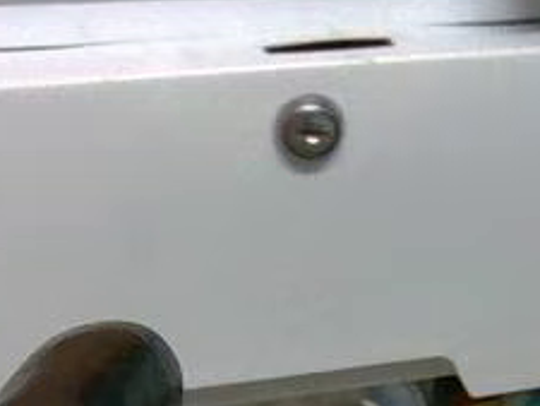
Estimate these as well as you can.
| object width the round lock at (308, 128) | 2.0cm. |
